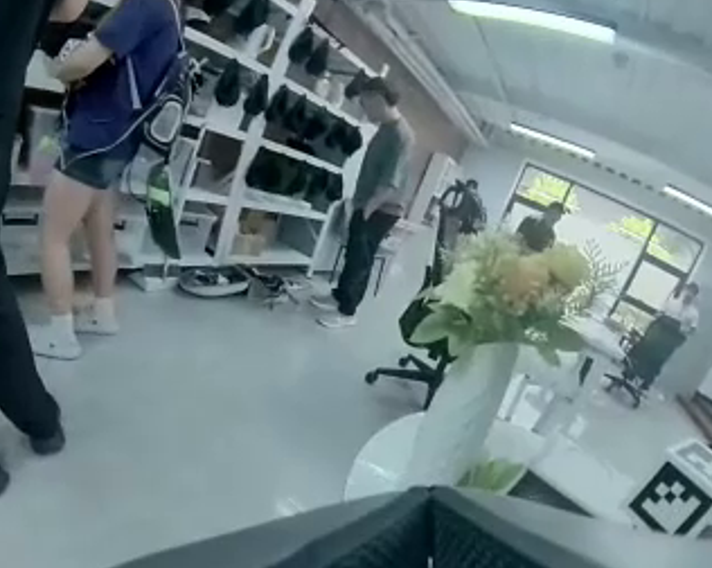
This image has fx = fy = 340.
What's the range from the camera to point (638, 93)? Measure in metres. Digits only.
2.327
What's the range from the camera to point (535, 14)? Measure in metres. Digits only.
1.758
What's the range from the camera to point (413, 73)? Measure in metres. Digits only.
3.799
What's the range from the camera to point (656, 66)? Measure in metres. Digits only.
1.858
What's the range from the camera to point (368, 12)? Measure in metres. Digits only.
2.779
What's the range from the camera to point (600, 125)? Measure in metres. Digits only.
3.199
